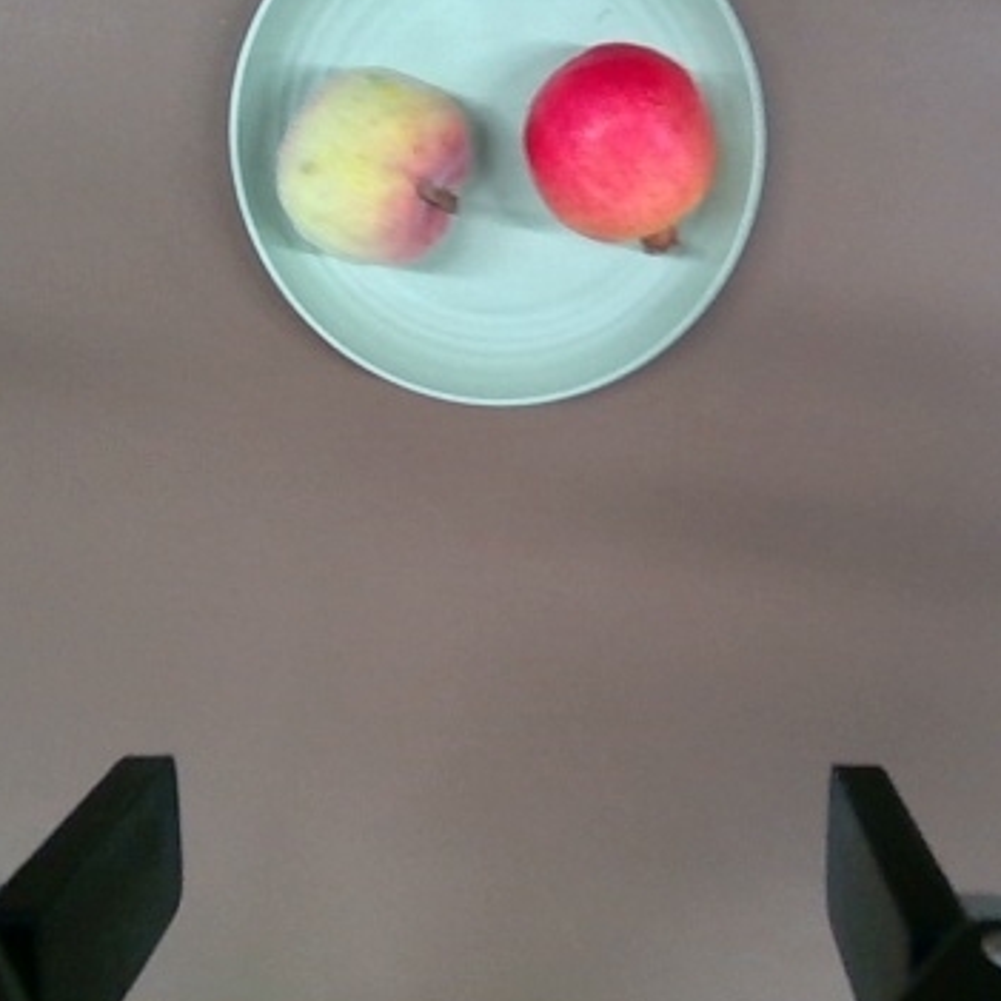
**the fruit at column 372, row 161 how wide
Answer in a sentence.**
The fruit at column 372, row 161 has a width of 2.9 inches.

